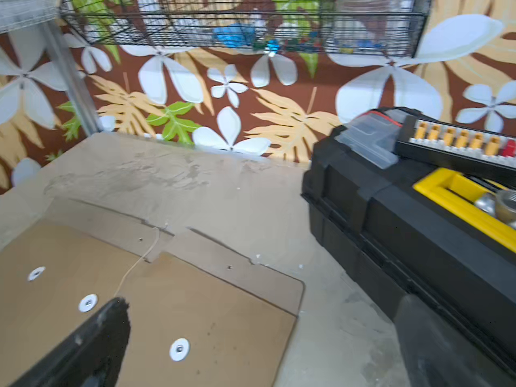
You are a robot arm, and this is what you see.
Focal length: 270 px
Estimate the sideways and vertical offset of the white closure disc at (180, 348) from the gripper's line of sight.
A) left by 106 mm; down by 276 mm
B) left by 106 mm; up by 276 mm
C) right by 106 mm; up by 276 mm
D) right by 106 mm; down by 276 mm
A
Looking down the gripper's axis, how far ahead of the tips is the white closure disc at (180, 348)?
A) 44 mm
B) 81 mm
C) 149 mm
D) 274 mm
C
